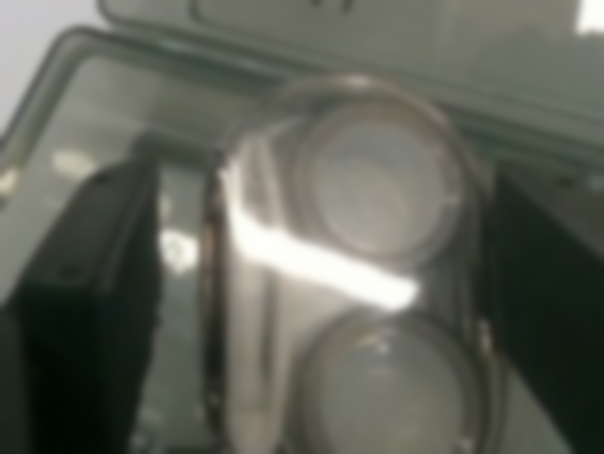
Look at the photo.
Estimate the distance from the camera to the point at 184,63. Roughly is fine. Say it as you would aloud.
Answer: Five inches
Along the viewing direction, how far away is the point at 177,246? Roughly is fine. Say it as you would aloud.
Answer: Six inches
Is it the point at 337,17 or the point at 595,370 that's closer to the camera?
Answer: The point at 595,370
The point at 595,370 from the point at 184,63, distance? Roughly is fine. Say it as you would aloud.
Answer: Four inches
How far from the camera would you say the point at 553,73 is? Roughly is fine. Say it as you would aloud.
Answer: Six inches
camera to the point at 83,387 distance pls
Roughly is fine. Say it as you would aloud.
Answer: Three inches
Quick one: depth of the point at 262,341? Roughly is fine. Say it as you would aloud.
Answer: Three inches
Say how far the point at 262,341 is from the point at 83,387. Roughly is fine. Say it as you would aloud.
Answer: One inch
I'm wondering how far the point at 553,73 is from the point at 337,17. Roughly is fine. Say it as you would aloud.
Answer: Two inches
